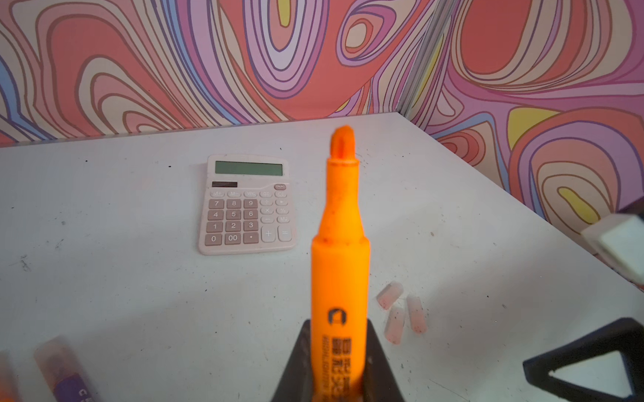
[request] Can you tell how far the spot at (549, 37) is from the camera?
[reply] The depth of the spot at (549, 37) is 0.502 m.
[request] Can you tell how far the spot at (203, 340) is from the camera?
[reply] The depth of the spot at (203, 340) is 0.249 m.
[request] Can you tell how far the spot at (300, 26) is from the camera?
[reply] The depth of the spot at (300, 26) is 0.509 m.
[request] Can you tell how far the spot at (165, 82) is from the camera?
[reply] The depth of the spot at (165, 82) is 0.446 m.
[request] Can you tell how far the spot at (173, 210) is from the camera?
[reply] The depth of the spot at (173, 210) is 0.345 m.
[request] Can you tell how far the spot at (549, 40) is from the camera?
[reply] The depth of the spot at (549, 40) is 0.504 m.
